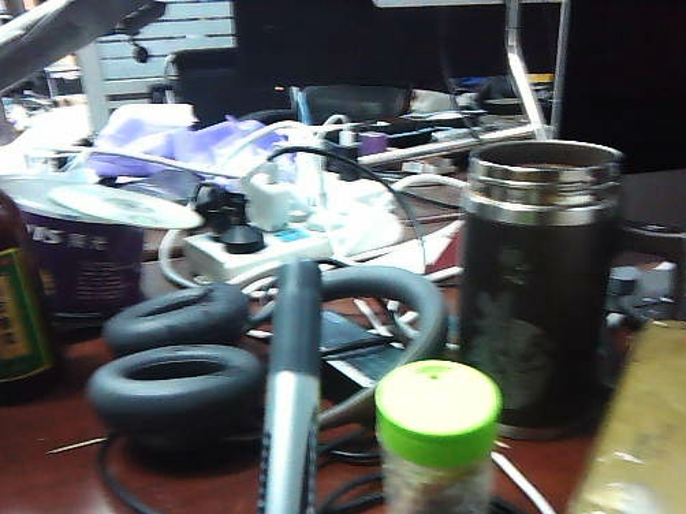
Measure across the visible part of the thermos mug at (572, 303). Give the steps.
Physical span ≈ 15.9 cm
Edge pixels: (568, 425), (579, 143)
Span in the image = √((579 - 568)² + (425 - 143)²) = 282 px
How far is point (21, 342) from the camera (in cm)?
40.5
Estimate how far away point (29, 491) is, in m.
0.342
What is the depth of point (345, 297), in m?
0.476
